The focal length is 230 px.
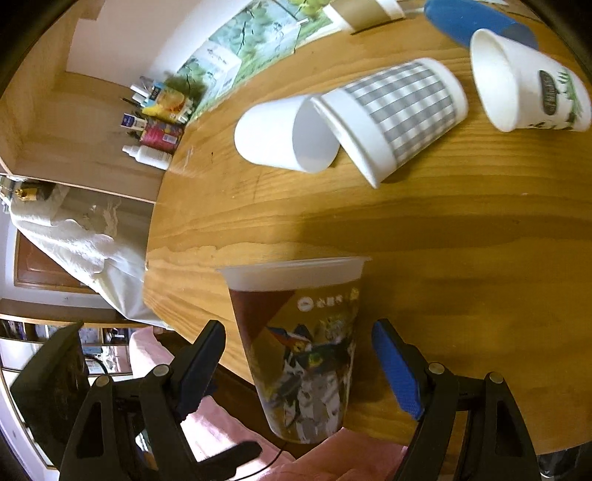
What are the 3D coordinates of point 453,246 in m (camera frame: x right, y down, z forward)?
(0.094, -0.009, 0.118)

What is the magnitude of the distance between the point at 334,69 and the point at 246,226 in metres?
0.205

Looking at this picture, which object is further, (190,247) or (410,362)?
(190,247)

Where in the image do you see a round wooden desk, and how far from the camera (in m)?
(444, 259), 0.121 m

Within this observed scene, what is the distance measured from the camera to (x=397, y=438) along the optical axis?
4.66 inches

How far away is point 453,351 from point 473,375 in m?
0.024

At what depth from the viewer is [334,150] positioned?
16.8cm

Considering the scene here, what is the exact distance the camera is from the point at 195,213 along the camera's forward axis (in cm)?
31.3

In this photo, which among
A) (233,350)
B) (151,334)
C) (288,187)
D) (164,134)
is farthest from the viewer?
(151,334)

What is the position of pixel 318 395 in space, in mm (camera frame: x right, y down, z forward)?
(10, 68, 102)

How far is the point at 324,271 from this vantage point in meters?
0.090

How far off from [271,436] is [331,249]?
0.877 metres

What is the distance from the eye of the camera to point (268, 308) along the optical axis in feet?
0.304

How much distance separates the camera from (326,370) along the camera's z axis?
0.329ft

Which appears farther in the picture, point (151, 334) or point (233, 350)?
point (151, 334)

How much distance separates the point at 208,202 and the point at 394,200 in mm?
245

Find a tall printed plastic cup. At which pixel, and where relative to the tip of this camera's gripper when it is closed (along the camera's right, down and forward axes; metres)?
(303, 344), offset (0.001, 0.000, -0.034)

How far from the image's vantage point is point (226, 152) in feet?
0.927

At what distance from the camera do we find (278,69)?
245 mm
